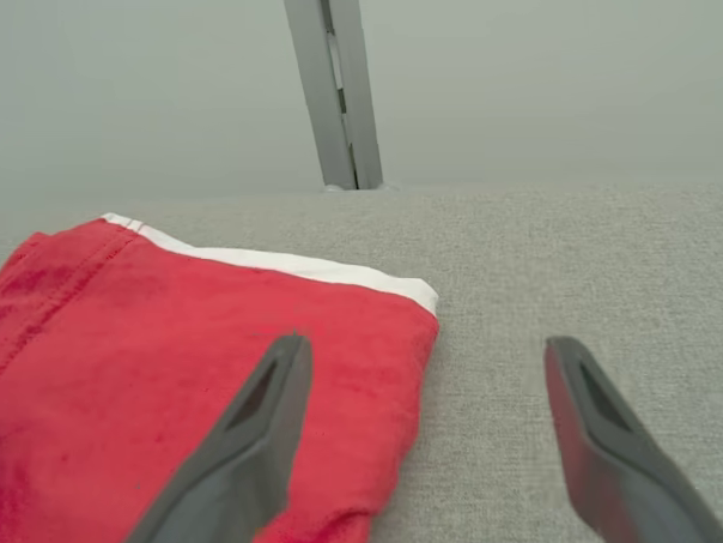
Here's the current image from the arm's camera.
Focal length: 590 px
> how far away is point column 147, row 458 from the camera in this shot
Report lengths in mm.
Close to 194 millimeters.
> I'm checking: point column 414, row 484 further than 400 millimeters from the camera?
no
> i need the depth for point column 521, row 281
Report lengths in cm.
It's roughly 29.6 centimeters from the lens.
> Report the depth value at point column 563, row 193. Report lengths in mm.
Somewhere near 383 millimeters.
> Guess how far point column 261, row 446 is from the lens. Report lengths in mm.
I'd say 81 millimeters.
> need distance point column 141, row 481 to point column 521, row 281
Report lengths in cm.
Roughly 19.4 centimeters in a straight line.
